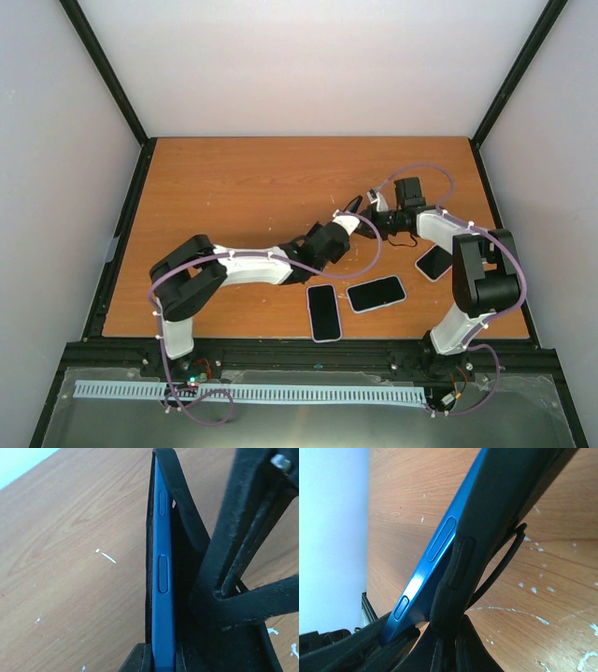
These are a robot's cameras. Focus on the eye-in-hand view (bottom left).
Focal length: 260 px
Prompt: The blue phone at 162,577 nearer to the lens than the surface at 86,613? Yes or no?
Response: yes

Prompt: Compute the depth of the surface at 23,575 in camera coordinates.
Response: 30.6 centimetres

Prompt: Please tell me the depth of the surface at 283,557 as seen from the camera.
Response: 20.5 centimetres

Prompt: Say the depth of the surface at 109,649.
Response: 21.5 centimetres

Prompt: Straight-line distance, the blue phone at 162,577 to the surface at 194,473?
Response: 23.4 centimetres

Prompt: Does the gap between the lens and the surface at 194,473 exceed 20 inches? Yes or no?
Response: no

